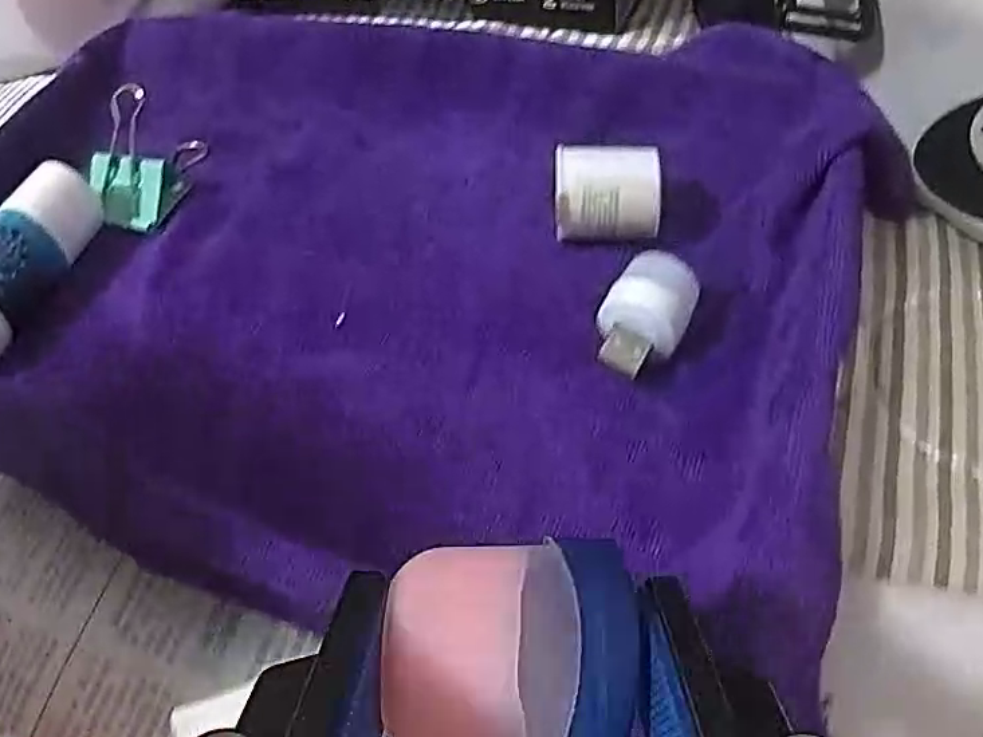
<question>Keeping the blue label where it is, which way must the white roll be moved to reach it, right or left?</question>
<answer>left</answer>
<question>Which way does the green binder clip have to go in the picture to reach the small white USB plug? Up or down?</question>
<answer>down</answer>
<question>Is a gripper opening of 10 mm wide enough to fit around the small white USB plug? Write 1 for yes and 0 for no.</question>
<answer>0</answer>
